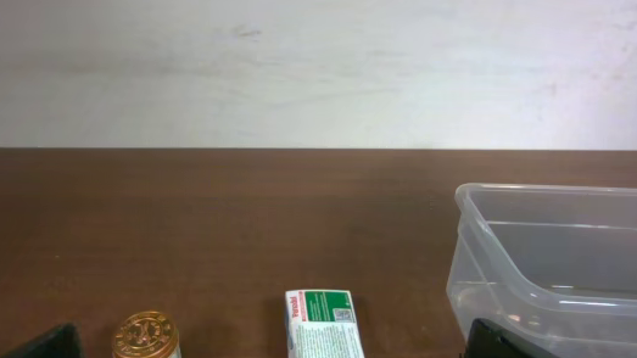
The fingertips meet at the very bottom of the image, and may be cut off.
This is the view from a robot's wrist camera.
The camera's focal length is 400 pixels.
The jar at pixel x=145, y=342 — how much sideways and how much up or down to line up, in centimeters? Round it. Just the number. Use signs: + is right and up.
(-8, -11)
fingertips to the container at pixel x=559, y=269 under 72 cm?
Yes.
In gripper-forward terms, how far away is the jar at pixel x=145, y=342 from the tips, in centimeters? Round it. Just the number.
11
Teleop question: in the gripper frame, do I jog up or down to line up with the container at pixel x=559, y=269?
down
